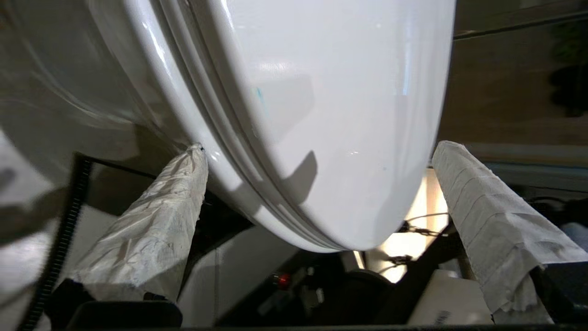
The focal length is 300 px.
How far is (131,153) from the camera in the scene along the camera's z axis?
51.6 centimetres

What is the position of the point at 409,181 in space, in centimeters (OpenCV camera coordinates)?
(11.4, 1.1, 29.3)

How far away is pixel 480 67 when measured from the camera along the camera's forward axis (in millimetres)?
1480

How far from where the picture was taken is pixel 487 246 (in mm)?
86

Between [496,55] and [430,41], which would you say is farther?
[496,55]

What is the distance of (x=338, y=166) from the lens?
7.54 inches

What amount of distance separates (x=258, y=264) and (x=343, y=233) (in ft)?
0.826

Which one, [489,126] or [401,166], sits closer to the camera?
[401,166]

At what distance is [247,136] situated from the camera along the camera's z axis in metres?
0.146

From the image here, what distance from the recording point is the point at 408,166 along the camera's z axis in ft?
0.934

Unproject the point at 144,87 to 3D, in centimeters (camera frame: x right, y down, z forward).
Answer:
(-7.5, -4.2, 14.9)

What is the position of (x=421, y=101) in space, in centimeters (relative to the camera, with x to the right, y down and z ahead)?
(12.3, -6.6, 28.7)

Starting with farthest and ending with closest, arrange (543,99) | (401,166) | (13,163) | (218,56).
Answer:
(543,99)
(13,163)
(401,166)
(218,56)

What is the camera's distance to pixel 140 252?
7.5cm

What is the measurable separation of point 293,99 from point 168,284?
0.101m

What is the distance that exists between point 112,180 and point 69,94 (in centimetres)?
14.5

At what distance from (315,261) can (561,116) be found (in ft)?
4.596

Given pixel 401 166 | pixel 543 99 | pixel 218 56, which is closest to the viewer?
pixel 218 56

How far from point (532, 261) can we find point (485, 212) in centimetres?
2.1

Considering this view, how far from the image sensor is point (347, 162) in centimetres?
19.9

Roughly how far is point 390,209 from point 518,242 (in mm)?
194

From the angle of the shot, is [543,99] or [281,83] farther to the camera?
[543,99]

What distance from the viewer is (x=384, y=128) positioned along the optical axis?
0.767 ft
